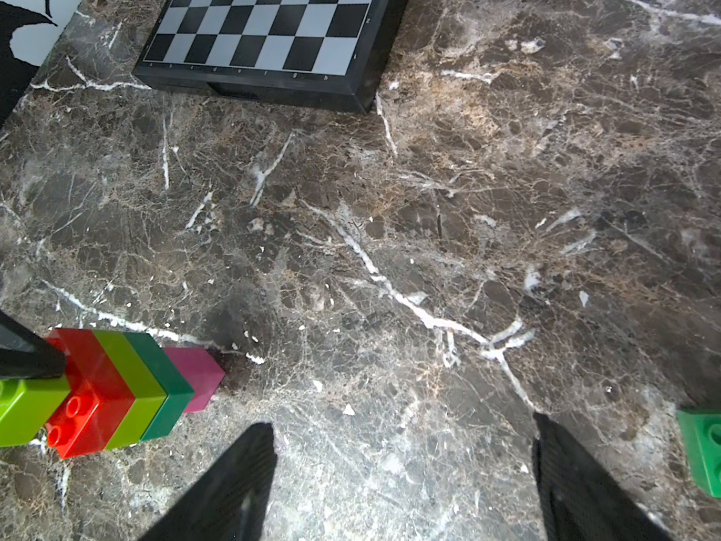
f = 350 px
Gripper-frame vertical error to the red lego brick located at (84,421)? 7.3 centimeters down
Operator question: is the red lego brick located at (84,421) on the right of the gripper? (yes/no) No
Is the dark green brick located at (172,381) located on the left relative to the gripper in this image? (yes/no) Yes
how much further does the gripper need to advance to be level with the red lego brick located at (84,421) 5.8 centimeters
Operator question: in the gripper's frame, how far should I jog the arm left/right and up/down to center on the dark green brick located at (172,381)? 14.9 centimeters left and 9.3 centimeters down
